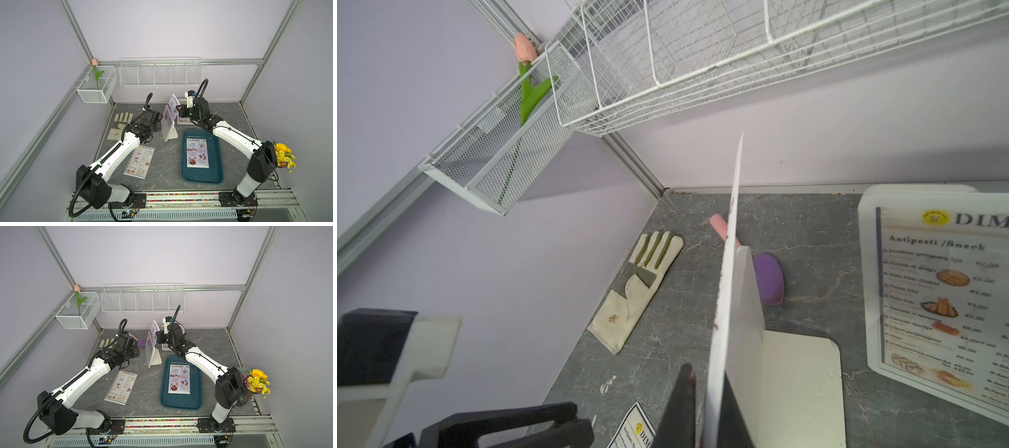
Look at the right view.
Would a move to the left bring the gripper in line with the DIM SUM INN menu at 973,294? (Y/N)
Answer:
N
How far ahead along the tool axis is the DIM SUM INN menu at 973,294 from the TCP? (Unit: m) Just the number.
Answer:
0.082
